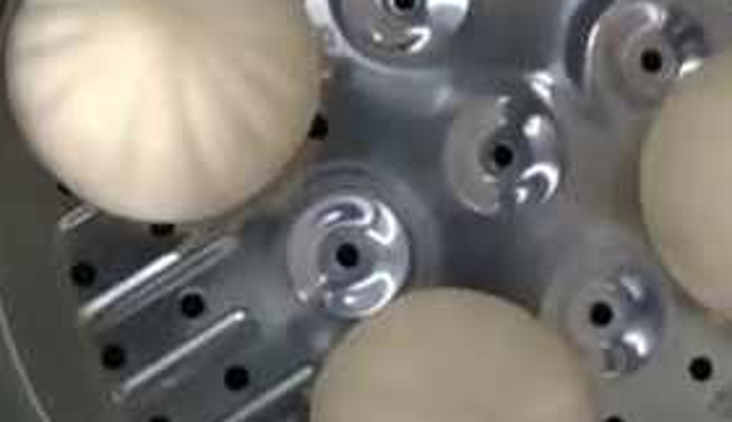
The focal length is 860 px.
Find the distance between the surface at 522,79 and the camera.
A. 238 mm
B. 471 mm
A
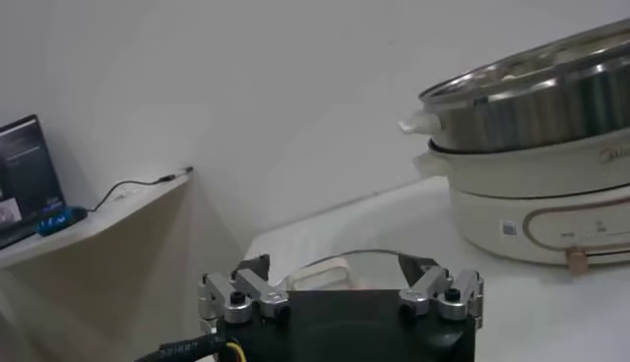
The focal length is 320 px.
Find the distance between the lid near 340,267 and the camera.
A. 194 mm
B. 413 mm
B
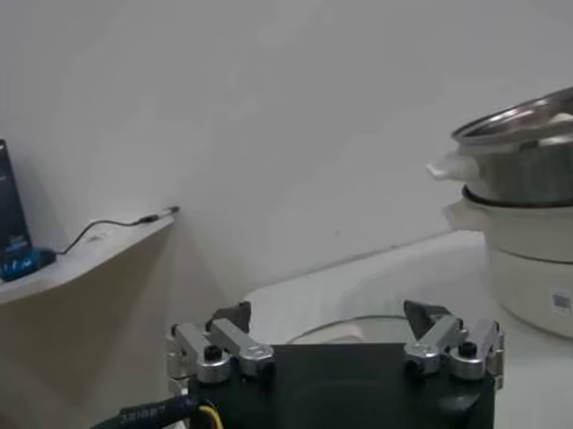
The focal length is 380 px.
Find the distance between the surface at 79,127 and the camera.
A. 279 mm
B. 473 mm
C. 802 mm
C
